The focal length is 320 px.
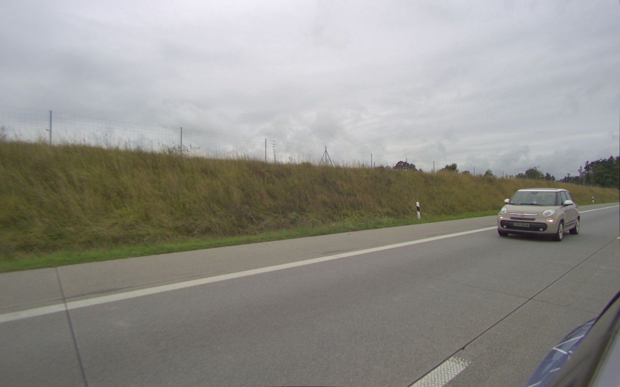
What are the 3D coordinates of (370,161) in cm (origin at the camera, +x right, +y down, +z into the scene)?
(509, -211, 2513)

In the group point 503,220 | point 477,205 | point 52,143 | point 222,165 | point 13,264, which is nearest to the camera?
point 13,264

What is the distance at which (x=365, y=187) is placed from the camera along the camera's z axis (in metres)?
21.2

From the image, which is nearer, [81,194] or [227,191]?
[81,194]

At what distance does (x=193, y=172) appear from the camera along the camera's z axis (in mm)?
14945

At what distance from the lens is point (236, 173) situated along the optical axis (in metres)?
16.2

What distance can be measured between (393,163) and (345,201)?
11.2 m

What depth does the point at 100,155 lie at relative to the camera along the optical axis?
13037mm

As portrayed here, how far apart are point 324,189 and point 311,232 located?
772 cm

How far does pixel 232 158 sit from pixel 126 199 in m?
6.60

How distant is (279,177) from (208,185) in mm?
4701

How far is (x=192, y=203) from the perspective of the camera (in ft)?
42.2

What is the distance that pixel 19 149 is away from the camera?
1136 centimetres

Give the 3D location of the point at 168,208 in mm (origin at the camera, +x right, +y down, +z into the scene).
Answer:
(-5185, 671, 12128)

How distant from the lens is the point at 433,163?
107 ft

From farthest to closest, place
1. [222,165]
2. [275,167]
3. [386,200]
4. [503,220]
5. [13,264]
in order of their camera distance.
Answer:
[386,200] → [275,167] → [222,165] → [503,220] → [13,264]

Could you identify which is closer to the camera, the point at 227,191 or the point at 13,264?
the point at 13,264

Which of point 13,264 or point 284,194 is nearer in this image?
point 13,264

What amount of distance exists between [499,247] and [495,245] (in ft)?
1.54

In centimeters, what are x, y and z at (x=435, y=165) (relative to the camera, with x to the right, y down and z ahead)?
(1302, -237, 3212)

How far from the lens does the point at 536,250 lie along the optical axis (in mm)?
8042

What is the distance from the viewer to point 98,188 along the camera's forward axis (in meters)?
11.6

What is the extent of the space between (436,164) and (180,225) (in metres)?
27.4
